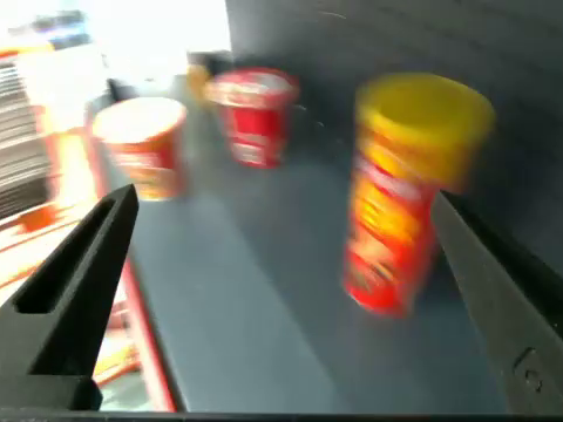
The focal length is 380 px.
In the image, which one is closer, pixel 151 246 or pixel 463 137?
pixel 463 137

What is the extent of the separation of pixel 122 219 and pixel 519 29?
1.071ft

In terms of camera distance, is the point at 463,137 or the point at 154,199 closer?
the point at 463,137

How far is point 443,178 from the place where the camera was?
269 mm

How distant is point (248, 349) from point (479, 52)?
0.330m

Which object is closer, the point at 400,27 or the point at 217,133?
the point at 400,27

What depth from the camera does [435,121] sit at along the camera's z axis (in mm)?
261

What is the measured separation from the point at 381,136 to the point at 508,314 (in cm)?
19.4

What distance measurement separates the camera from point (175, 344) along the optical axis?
35.4 cm

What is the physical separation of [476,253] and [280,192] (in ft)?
1.269

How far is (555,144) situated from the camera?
30.9cm

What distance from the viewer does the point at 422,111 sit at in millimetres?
268

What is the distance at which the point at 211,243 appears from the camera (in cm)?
43.7

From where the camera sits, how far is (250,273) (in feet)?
1.339

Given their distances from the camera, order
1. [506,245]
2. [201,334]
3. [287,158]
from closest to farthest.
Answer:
[506,245] → [201,334] → [287,158]

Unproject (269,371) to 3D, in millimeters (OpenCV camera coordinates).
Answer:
(-11, 141, 336)

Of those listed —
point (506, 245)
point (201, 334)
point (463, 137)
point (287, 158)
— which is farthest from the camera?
point (287, 158)

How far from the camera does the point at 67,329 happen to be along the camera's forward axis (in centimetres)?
7.5

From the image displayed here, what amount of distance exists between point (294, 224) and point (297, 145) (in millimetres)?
139

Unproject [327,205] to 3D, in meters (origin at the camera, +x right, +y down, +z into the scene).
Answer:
(0.054, -0.006, 0.460)

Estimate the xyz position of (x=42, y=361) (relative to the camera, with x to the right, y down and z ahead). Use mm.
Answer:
(-43, 27, 66)

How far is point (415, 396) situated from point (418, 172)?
7.14 inches

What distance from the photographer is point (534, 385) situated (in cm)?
8.0
